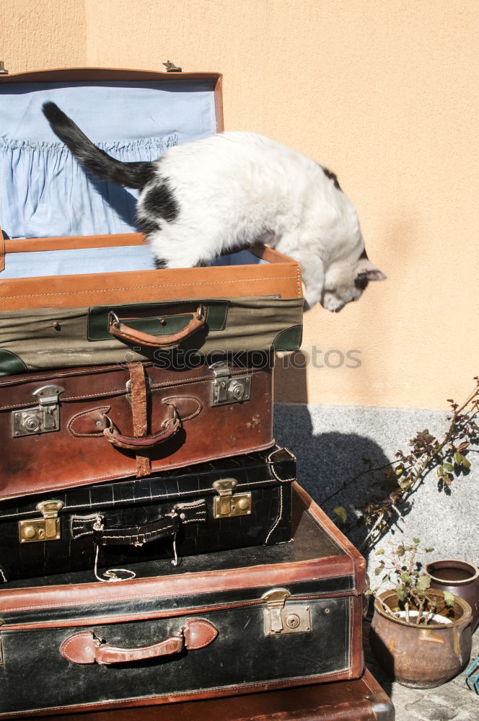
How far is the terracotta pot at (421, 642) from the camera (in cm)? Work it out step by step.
Edges: (369, 638), (472, 638)
Physical size ≈ 20.0 cm
Size in pixels = 472 − 369 = 103 px
Focal length ≈ 2120 px
Depth = focal length × physical size / size in pixels = 2120 × 20.0 / 103 = 411.7 cm
